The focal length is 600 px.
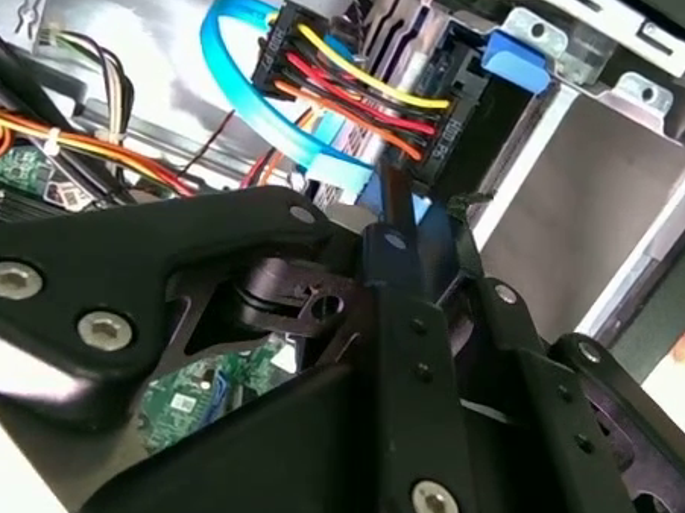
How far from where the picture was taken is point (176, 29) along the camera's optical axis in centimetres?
28.9

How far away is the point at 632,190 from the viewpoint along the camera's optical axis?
0.20 metres

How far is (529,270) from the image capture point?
259 mm

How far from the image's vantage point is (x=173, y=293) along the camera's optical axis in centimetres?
9.0

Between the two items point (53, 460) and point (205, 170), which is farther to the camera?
point (205, 170)

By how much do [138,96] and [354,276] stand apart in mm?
232

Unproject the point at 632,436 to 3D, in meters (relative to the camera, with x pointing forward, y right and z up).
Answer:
(0.103, 0.051, -0.032)

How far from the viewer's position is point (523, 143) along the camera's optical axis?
0.17 meters

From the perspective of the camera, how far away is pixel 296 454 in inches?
2.85

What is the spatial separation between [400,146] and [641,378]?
0.334 feet

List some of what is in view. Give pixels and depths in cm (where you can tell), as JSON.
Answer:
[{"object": "looped blue flat cable", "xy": [225, 59]}, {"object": "black connector", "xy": [284, 43], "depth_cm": 15.4}]

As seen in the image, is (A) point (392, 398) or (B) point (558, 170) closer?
(A) point (392, 398)

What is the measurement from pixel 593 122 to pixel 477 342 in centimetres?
17.3

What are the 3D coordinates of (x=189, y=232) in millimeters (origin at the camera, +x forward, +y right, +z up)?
(94, -24, 4)

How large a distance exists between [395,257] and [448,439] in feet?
0.16

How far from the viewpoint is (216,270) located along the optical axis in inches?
3.85

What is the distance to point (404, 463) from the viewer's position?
67 millimetres
